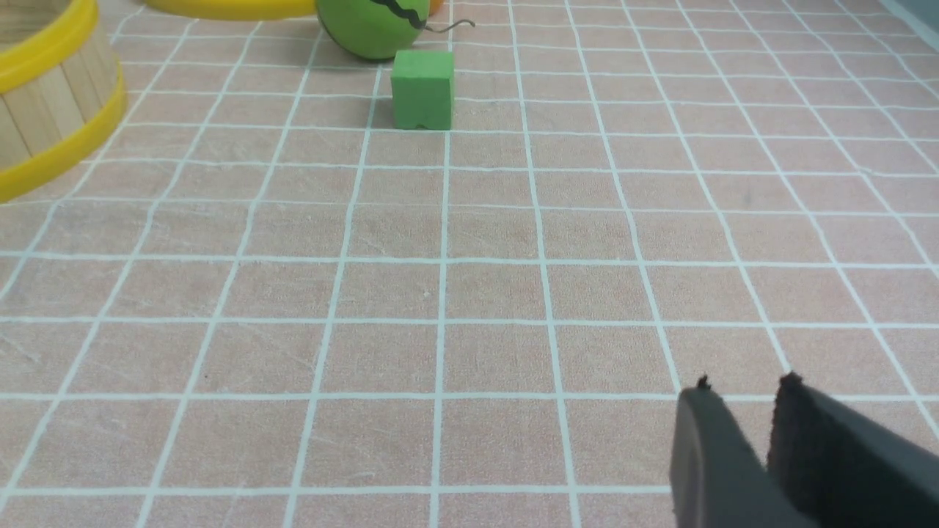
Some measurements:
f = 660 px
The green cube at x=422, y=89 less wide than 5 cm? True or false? True.
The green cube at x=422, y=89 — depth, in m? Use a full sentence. Relative to the camera, the green cube at x=422, y=89 sits at a depth of 0.391 m.
